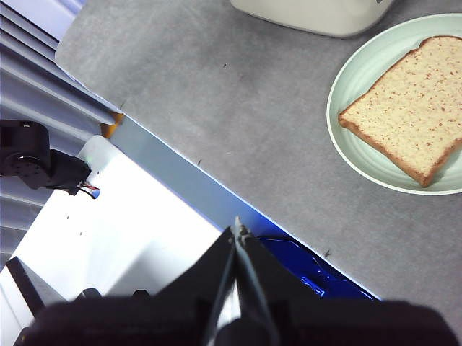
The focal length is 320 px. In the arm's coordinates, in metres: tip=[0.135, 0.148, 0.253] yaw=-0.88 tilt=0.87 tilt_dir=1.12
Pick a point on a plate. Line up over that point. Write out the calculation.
Plate: pixel (346, 144)
Where the gripper would land: (336, 280)
Error right in the picture ≈ 0.030 m
Error up in the picture ≈ 0.141 m
Picture right, in the arm's axes = (cos(yaw), sin(yaw)) = (cos(-0.88), sin(-0.88)) = (0.637, -0.771)
Picture up, in the arm's axes = (-sin(yaw), cos(yaw)) = (0.771, 0.637)
Move = error right · picture right + error up · picture up = 0.030 · (0.637, -0.771) + 0.141 · (0.771, 0.637) = (0.128, 0.067) m
Goal = tip + move = (0.135, 0.148) + (0.128, 0.067) = (0.263, 0.215) m
Length of the move = √(0.128² + 0.067²) = 0.144 m
Lined up already (within 0.02 m)? 0.144 ≥ 0.02, so no
